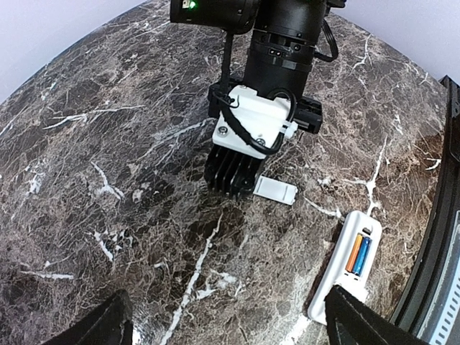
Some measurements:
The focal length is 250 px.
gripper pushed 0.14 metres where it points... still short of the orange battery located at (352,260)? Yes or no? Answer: no
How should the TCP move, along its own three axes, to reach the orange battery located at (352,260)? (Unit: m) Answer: right by 0.132 metres / down by 0.088 metres / forward by 0.107 metres
